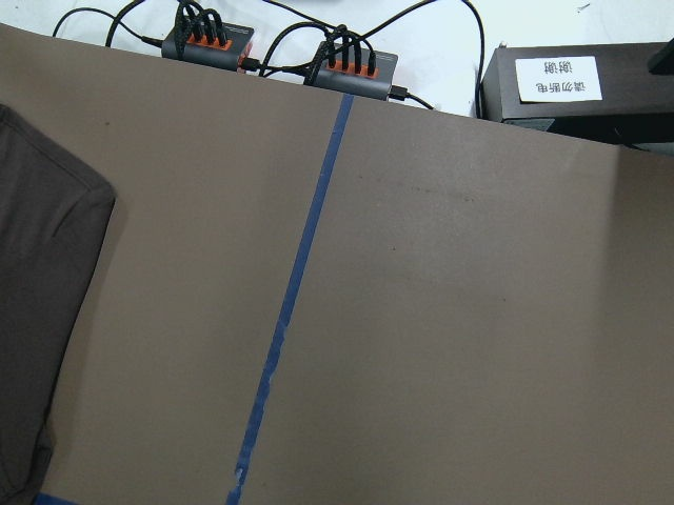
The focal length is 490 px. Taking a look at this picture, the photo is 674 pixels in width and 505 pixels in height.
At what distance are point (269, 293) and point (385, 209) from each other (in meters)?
0.12

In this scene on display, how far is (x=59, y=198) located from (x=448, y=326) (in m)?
0.36

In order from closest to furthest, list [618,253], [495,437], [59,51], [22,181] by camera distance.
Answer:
[495,437], [618,253], [22,181], [59,51]

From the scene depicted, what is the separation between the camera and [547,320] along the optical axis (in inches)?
15.72

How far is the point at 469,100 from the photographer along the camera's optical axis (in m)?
0.56

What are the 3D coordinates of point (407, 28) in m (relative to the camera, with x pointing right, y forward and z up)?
(0.083, 0.586, 0.267)

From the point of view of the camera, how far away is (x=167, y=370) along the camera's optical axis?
1.324 ft

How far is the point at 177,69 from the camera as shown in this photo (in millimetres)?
470

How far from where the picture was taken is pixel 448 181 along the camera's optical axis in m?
0.43

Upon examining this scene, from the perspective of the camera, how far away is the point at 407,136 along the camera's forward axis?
0.44 m

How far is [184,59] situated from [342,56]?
18.4cm

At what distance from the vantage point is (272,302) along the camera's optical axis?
41.3 centimetres

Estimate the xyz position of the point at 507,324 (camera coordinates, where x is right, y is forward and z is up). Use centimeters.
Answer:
(13.9, 40.0, -6.1)

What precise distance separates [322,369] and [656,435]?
0.26m

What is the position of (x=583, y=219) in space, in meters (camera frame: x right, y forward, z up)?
(0.211, 0.418, 0.027)

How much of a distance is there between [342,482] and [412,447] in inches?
2.37

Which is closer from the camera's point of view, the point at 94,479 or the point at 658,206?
the point at 94,479

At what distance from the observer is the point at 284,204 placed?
433mm

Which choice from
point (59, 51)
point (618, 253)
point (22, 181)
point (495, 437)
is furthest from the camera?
point (59, 51)

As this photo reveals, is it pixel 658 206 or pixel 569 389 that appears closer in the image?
pixel 569 389

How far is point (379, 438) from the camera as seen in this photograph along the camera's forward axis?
1.258ft

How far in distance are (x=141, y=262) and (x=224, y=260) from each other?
0.243ft
